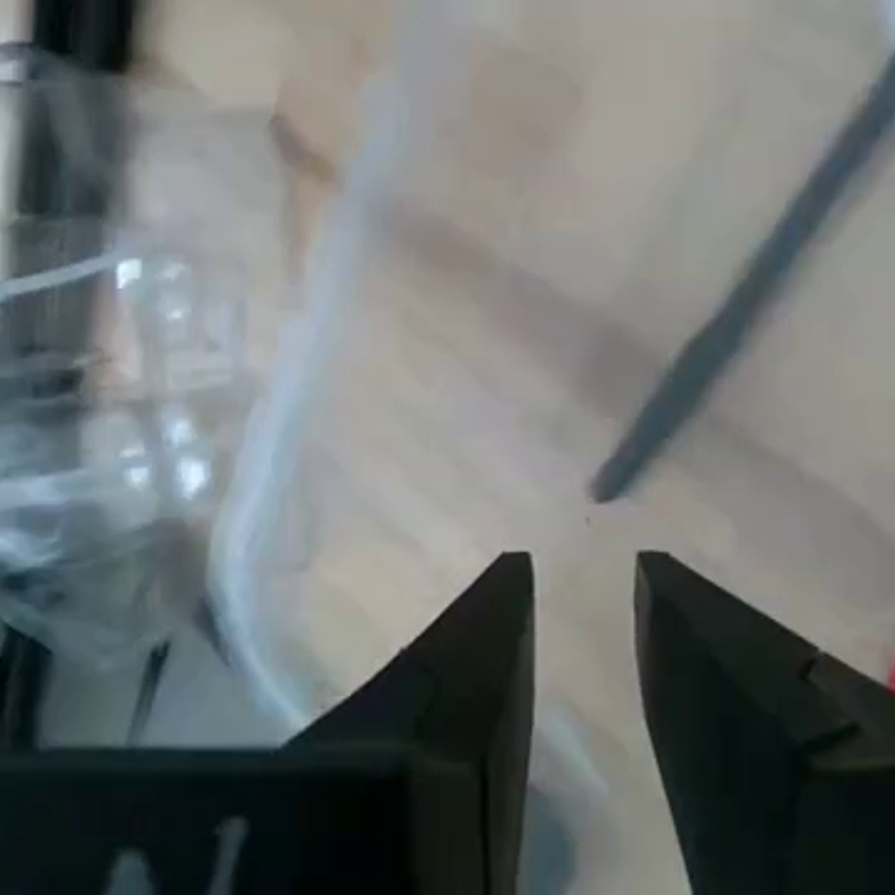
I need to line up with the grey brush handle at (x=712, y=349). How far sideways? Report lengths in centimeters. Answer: I'd say 5.6 centimeters to the right.
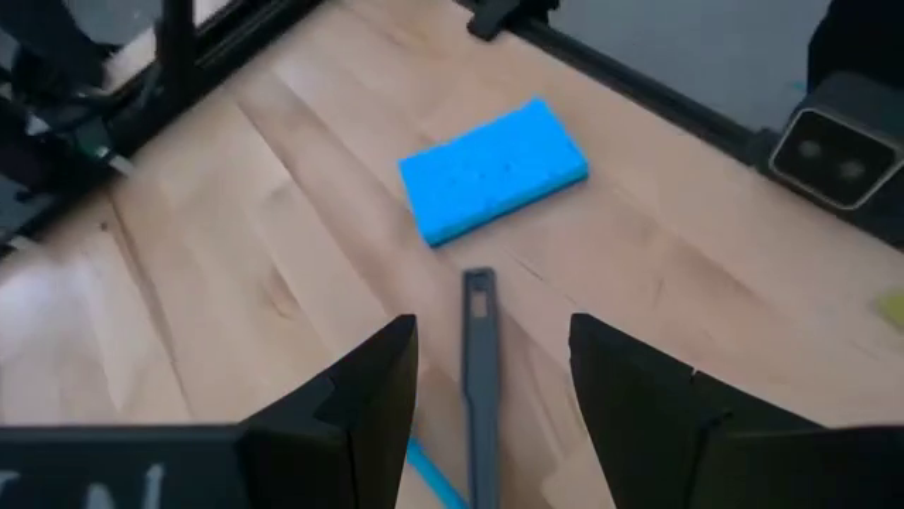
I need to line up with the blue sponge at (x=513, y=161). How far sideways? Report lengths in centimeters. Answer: I'd say 2.4 centimeters to the right.
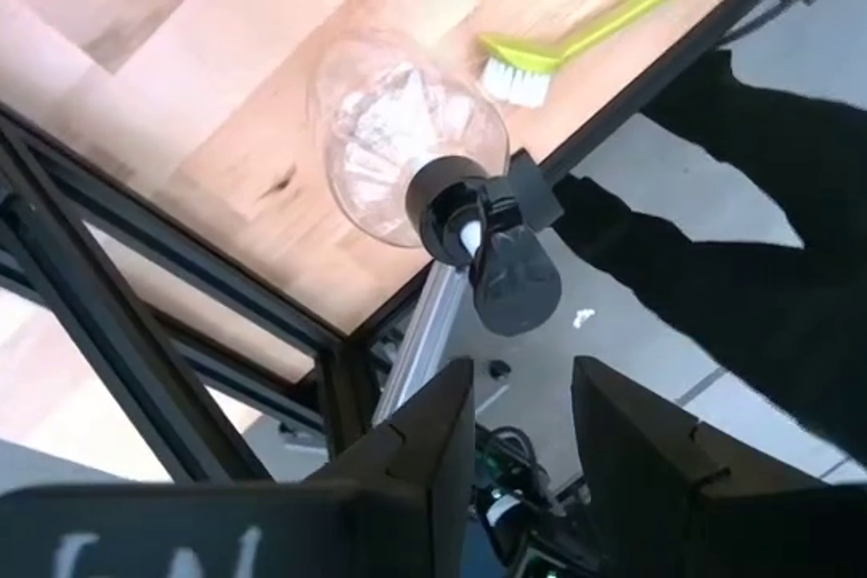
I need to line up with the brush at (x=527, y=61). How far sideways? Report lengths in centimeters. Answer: I'd say 1.5 centimeters to the right.
